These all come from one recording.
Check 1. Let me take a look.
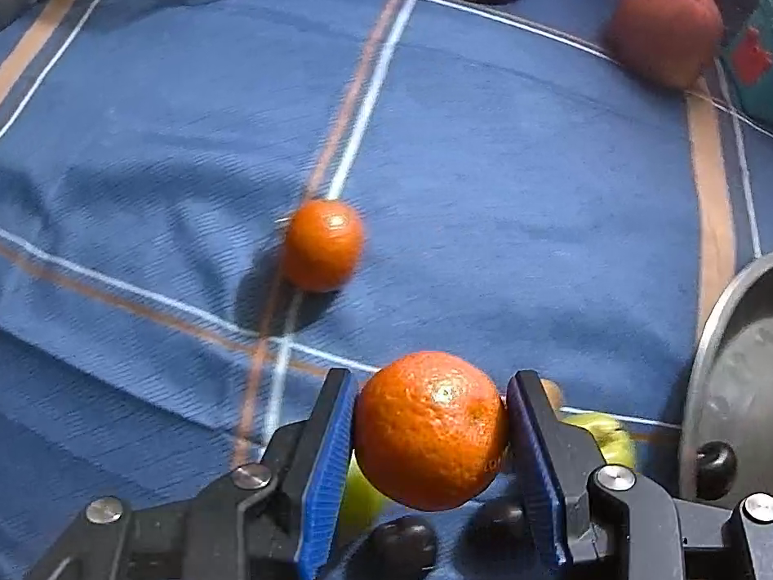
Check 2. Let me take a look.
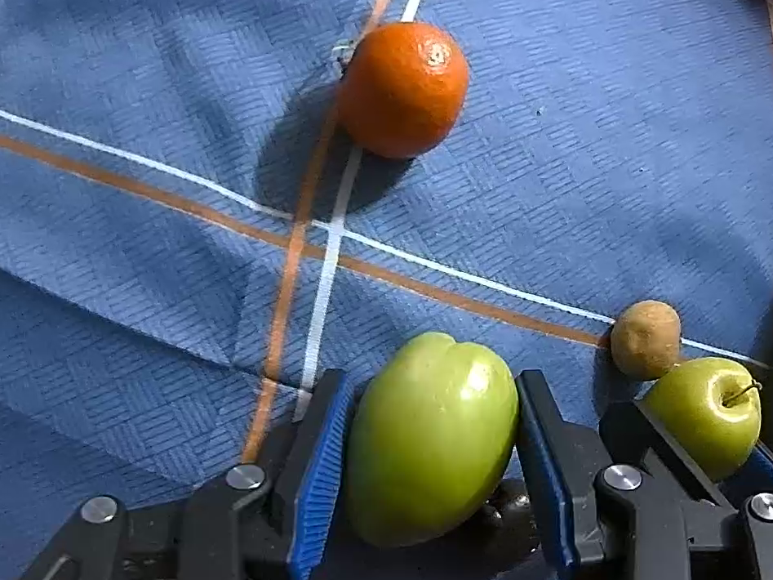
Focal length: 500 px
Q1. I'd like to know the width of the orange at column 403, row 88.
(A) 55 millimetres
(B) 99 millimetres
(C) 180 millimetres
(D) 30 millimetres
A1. (D) 30 millimetres

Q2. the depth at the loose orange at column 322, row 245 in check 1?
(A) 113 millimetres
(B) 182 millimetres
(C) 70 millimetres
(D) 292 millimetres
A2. (B) 182 millimetres

